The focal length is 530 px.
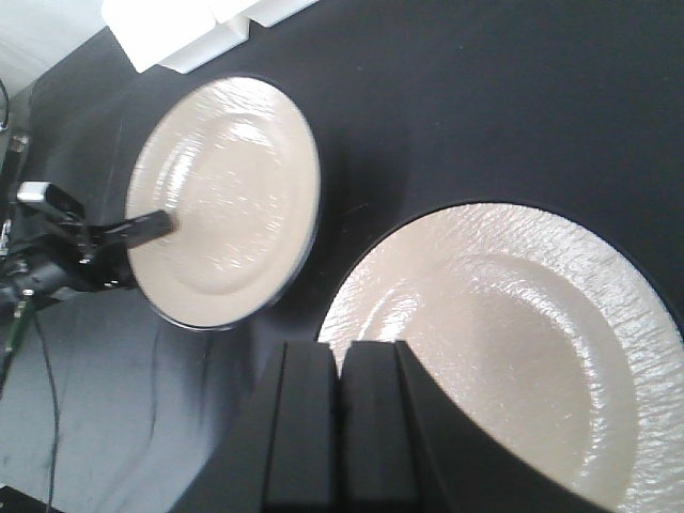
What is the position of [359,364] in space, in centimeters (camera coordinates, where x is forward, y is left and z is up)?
(10.5, -0.4, -2.5)

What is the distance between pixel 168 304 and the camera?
1.503 ft

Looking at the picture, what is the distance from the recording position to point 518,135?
0.354m

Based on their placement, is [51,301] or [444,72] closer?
[444,72]

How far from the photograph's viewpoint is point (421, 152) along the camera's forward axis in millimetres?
404

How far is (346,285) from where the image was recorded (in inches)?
13.86

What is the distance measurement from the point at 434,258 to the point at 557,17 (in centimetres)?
18.9

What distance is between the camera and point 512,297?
0.933 feet

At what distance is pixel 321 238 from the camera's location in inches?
17.63

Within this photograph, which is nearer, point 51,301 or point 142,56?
point 51,301

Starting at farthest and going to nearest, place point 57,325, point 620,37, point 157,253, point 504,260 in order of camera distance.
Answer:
point 57,325 → point 157,253 → point 620,37 → point 504,260

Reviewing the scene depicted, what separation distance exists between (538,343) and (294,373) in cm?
20.6

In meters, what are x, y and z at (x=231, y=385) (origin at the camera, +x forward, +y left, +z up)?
(0.468, 0.097, -0.129)

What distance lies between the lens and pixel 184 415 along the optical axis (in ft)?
1.630

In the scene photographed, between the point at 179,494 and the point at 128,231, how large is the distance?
234 mm

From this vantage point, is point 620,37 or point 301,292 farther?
point 301,292

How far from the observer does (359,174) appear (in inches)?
17.28

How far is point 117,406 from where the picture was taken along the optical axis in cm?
57.0

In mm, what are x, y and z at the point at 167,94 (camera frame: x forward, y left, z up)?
(703, 231, 192)

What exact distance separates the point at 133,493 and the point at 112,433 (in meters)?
0.074

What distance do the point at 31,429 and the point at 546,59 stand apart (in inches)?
28.55

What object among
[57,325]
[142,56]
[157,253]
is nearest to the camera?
[157,253]

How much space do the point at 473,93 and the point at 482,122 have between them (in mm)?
27
